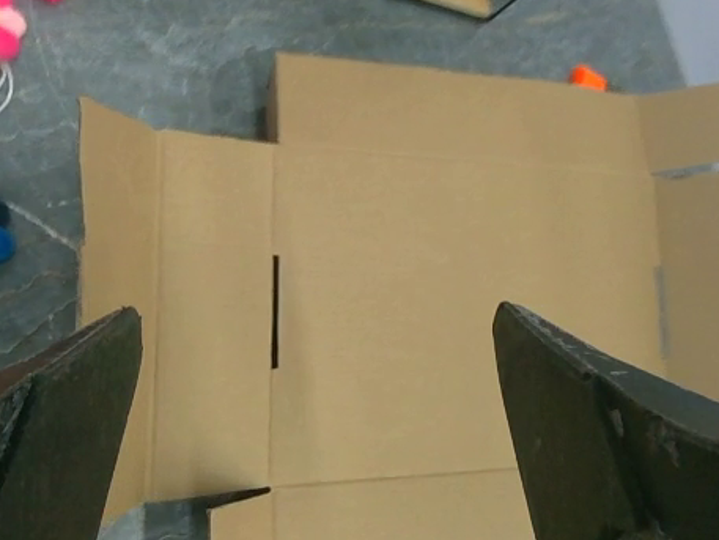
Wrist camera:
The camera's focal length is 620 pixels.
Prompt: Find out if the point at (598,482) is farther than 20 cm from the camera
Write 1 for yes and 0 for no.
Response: 0

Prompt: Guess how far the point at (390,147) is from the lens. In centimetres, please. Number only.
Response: 35.7

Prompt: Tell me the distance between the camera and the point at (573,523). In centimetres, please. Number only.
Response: 10.8

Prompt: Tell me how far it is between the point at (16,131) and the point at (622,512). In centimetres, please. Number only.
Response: 32.0

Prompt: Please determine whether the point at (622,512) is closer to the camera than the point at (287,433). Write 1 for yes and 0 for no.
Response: 1

